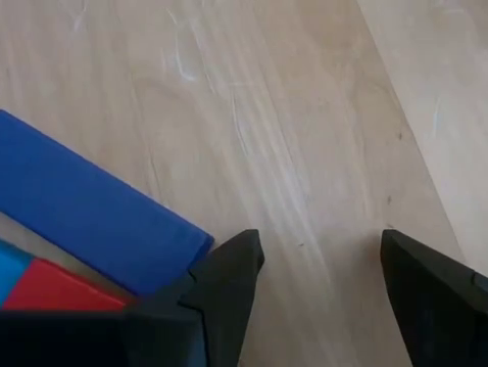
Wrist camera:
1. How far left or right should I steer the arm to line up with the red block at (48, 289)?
72 millimeters to the left
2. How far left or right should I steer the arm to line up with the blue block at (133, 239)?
55 millimeters to the left
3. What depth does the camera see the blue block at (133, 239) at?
Around 96 millimeters
